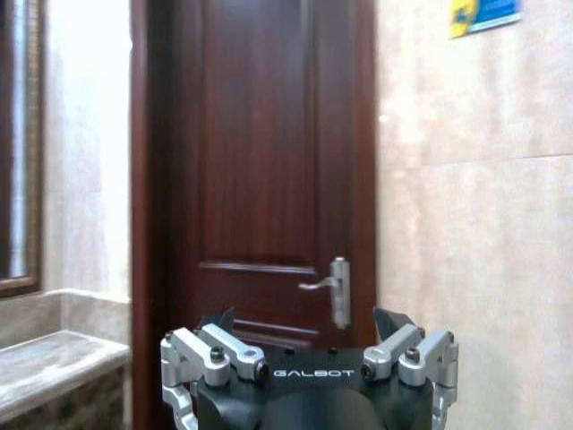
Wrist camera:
**Question:** What distance separates the spot at pixel (139,388) from the camera? Reply in plain English.
**Answer:** Looking through the camera, the spot at pixel (139,388) is about 93.8 cm away.

**Question:** Quick one: depth of the spot at pixel (197,193)? Reply in plain English.
**Answer:** Measured from the camera, the spot at pixel (197,193) is 99.8 cm away.

**Question:** which of the spot at pixel (62,330) and the spot at pixel (403,224) does the camera see from farther away
Reply in plain English.
**Answer:** Checking the spot at pixel (62,330) against the spot at pixel (403,224), the farther from the camera turns out to be the spot at pixel (62,330).

**Question:** i need the depth for the spot at pixel (228,184)
Reply in plain English.
**Answer:** The estimated depth of the spot at pixel (228,184) from the camera is 95.1 cm.

**Question:** How far is the spot at pixel (506,317) to the spot at pixel (83,332)? Reply in plain English.
**Answer:** In the real scene, the spot at pixel (506,317) and the spot at pixel (83,332) are separated by 127.0 cm, point to point.

**Question:** Can you tell me whether the spot at pixel (83,332) or the spot at pixel (506,317) is closer to the camera? Reply in plain English.
**Answer:** Of the spot at pixel (83,332) and the spot at pixel (506,317), nearest the camera position is the spot at pixel (506,317).

